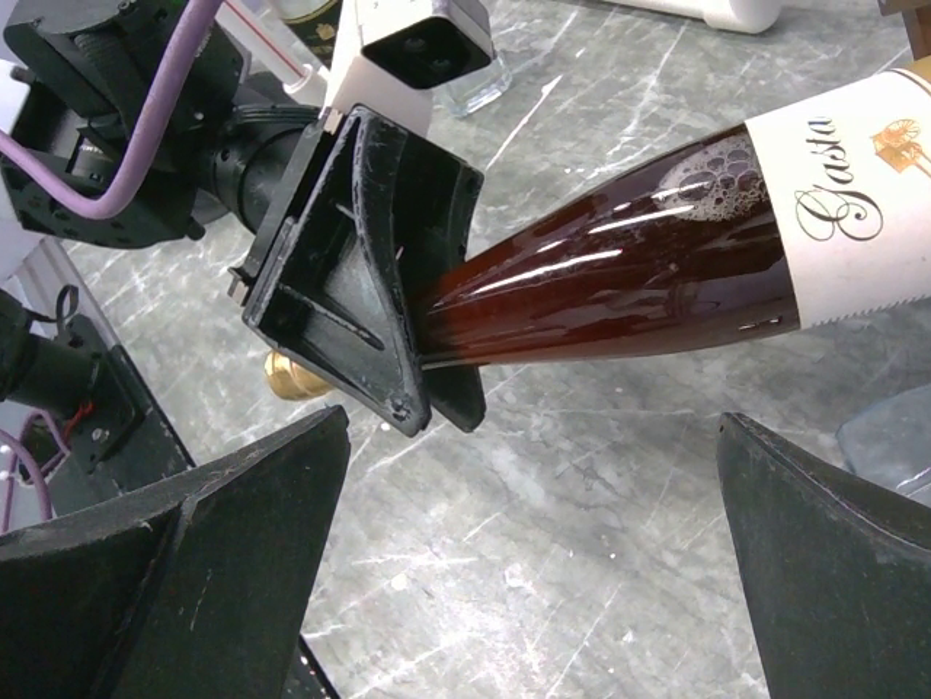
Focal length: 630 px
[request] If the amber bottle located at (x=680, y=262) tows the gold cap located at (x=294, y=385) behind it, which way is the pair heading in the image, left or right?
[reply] right
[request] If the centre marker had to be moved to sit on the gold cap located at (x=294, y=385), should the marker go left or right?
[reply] left
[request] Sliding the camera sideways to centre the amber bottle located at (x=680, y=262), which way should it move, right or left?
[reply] right
